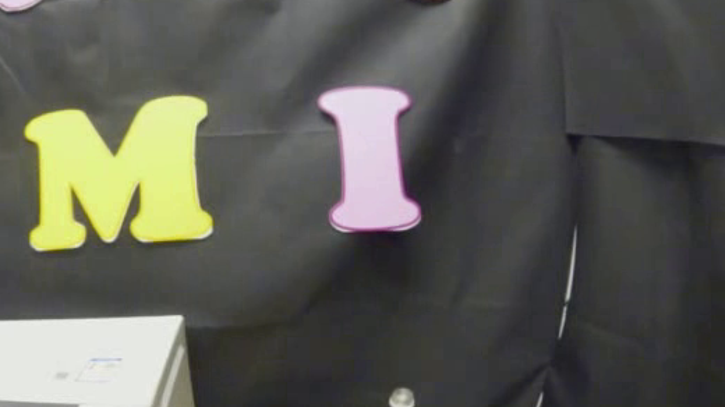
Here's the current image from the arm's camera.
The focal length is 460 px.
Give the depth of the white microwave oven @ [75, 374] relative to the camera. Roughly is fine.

40 centimeters

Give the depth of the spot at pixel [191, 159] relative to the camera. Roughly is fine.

76 centimeters

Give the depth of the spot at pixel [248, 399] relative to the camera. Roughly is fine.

76 centimeters

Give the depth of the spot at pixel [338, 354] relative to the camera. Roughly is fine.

81 centimeters

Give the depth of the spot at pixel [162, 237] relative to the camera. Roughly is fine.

75 centimeters

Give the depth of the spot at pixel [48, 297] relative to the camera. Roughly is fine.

68 centimeters

